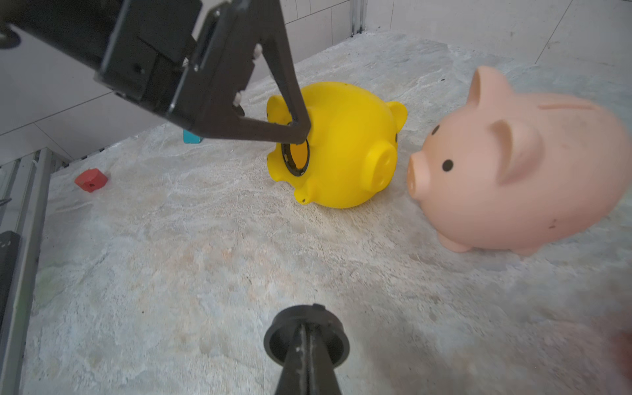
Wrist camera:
<question>What tool-frame translation puts the tip on the pink pig at (513, 177)? [millimetres]</question>
<answer>right: 115 millimeters, up: 47 millimeters and forward: 57 millimeters</answer>
<question>State the distance between the gripper fingertips and the black round plug. [millimetres]</question>
<answer>13 millimeters</answer>
<question>How far must I translate sideways so my jaws align with the yellow pig at (346, 146)? [millimetres]</question>
<answer>right: 29 millimeters</answer>
<question>What forward distance along the gripper's pointing direction separates the fingertips from the yellow pig at (346, 146)? [millimetres]</question>
<answer>109 millimeters</answer>
